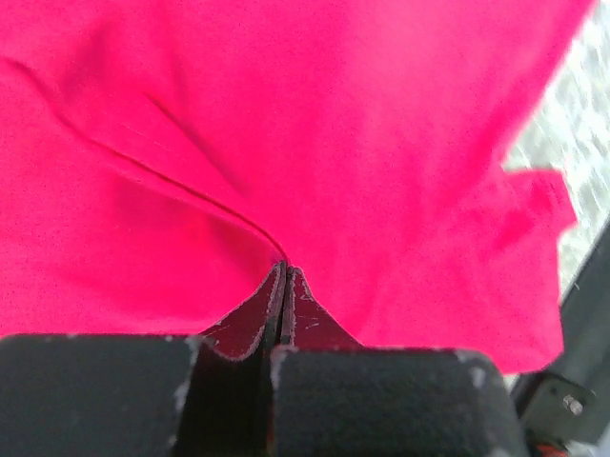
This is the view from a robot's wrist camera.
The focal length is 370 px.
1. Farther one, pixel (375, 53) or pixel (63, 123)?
pixel (375, 53)
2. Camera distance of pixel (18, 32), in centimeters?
15.9
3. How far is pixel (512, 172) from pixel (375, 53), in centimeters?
12.4
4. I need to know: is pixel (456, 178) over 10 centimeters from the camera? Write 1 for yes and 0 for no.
1
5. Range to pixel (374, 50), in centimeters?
20.6
